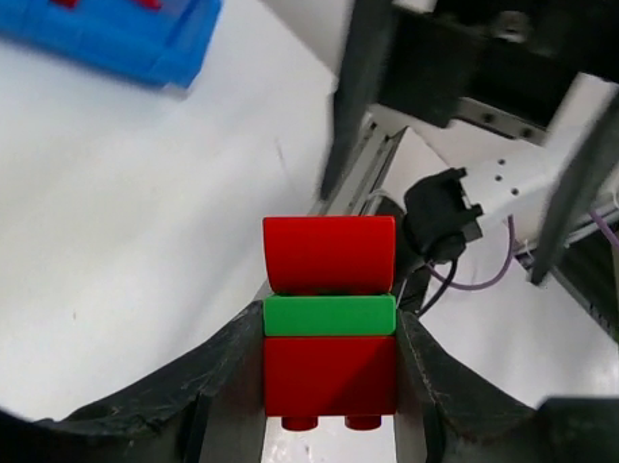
Operator: Pick the farther one: the surface at [379, 235] or the surface at [153, 351].
Robot: the surface at [153, 351]
Operator: Looking at this photo, what's the depth of the surface at [143, 3]?
Robot: 24.3 in
Operator: Looking at this photo, what's the depth of the surface at [285, 50]?
Robot: 30.1 in
Operator: I'd like to know the distance between the surface at [0, 363] and the surface at [379, 235].
Robot: 13.1 in
Operator: Say which is more distant from the camera: the surface at [422, 394] or the surface at [426, 323].
Robot: the surface at [426, 323]
